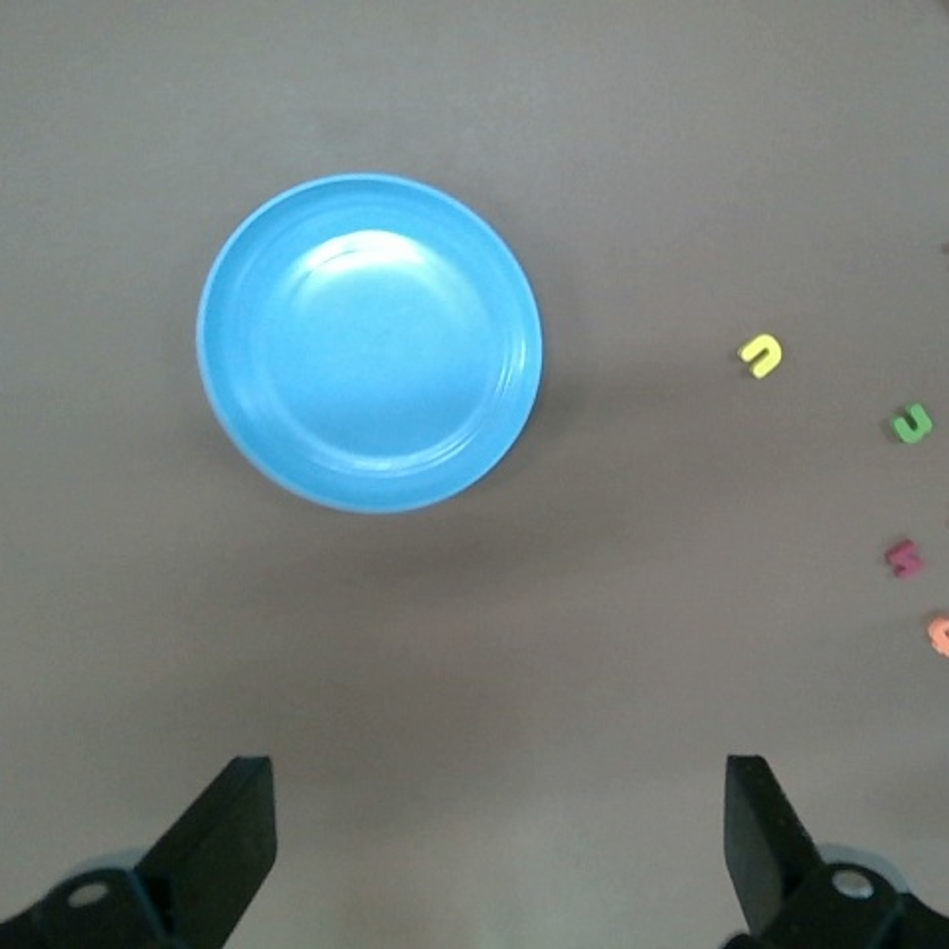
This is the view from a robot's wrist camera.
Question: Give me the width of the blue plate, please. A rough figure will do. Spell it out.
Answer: Twenty centimetres

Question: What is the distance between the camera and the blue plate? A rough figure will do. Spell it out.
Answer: Forty-seven centimetres

